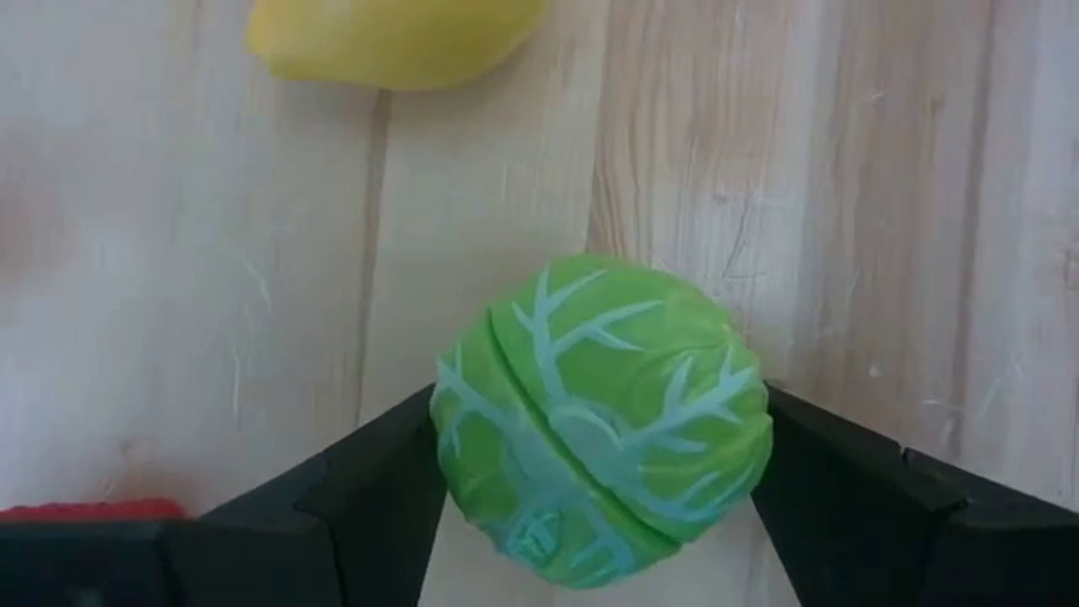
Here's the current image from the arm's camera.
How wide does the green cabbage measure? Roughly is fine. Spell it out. forty-nine millimetres
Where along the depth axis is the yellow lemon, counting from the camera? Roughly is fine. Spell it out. eighty-eight millimetres
